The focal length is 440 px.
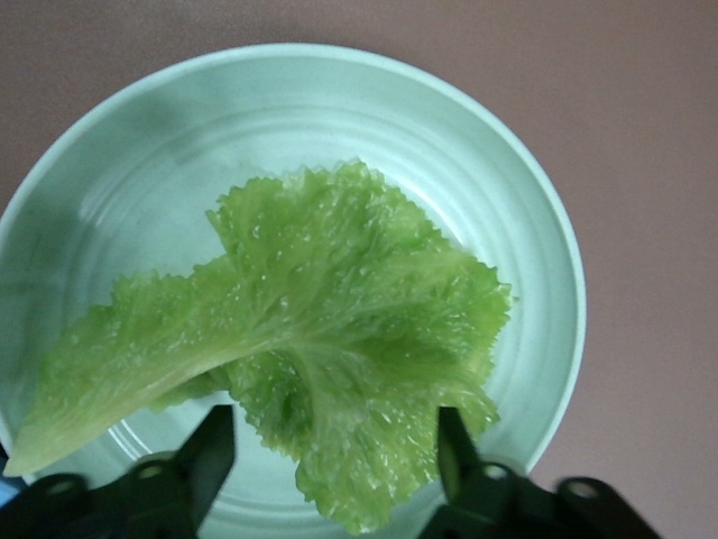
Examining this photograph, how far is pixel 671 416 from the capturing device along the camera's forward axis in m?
0.21

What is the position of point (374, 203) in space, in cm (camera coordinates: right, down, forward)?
(0.4, -2.5, 15.2)

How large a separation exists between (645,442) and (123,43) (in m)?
0.28

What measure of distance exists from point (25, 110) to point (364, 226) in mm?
112

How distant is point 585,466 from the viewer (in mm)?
212

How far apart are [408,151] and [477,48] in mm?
45

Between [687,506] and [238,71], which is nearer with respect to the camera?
[238,71]

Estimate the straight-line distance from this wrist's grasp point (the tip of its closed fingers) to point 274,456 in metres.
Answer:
0.03

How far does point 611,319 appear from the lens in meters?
0.19

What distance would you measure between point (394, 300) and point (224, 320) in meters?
0.06

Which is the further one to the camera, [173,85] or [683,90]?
[683,90]

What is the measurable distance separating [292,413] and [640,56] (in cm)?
18.6

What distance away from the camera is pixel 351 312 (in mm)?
151

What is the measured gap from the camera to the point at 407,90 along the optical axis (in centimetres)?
12.8

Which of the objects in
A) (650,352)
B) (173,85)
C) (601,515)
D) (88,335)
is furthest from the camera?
(650,352)

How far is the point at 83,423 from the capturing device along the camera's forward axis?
0.452 ft

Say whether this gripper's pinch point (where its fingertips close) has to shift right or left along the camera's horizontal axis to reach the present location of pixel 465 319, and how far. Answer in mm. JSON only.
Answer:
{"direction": "right", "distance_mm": 49}

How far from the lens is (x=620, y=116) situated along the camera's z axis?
0.17m

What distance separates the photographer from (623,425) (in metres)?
0.21

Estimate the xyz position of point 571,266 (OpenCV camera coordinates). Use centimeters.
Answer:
(7.3, -0.3, 15.2)

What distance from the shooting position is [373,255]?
152 mm

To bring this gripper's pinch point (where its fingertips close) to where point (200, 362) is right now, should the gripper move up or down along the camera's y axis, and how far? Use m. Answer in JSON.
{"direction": "up", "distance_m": 0.033}

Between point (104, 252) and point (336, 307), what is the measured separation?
0.252ft

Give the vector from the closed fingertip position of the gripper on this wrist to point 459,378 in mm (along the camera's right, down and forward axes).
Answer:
(47, -22, 2)

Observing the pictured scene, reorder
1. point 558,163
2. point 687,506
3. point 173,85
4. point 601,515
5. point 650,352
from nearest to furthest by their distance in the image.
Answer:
point 601,515, point 173,85, point 558,163, point 650,352, point 687,506

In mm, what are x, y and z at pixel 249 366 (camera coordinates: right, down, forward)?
(-40, 33, 155)

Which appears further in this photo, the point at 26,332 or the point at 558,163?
the point at 558,163
